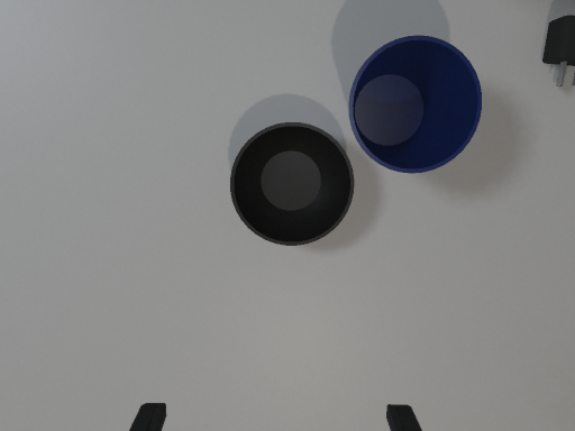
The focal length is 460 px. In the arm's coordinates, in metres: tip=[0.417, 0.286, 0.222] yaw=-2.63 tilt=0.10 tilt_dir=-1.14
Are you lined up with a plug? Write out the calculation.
Plug: pixel (560, 46)
Spot straight below the gripper: (275, 212)
Offset right in the picture ≈ 0.221 m
Offset up in the picture ≈ 0.138 m
Picture right, in the arm's axes = (cos(yaw), sin(yaw)) = (cos(-2.63), sin(-2.63)) = (-0.872, -0.490)
Picture up, in the arm's axes = (-sin(yaw), cos(yaw)) = (0.490, -0.872)
Move = offset right × picture right + offset up × picture up = 0.221 × (-0.872, -0.490) + 0.138 × (0.490, -0.872) = (-0.125, -0.229) m
New position = tip + move = (0.417, 0.286) + (-0.125, -0.229) = (0.292, 0.057) m
Distance to move = √((-0.125)² + (-0.229)²) = 0.261 m
Lined up (within 0.02 m)? 0.261 ≥ 0.02, so no
